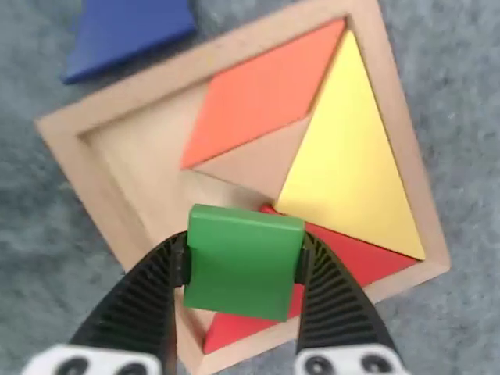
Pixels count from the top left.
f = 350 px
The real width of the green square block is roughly 3.6 cm.
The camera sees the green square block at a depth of 11.9 cm.
